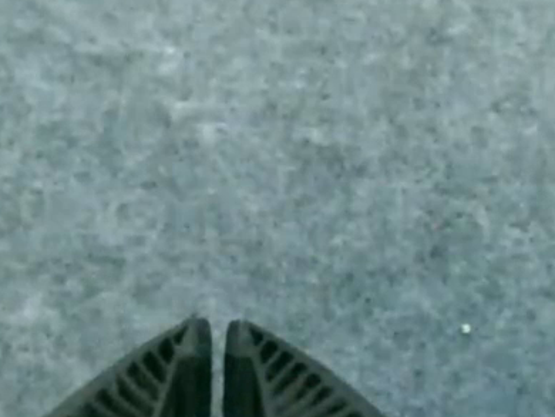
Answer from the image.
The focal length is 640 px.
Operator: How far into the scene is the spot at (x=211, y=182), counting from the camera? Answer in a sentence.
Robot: The spot at (x=211, y=182) sits about 5.4 inches away.
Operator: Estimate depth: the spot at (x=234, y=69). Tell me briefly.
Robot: Estimated at 5.6 inches.
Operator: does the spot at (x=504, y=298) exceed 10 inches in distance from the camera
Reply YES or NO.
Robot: NO
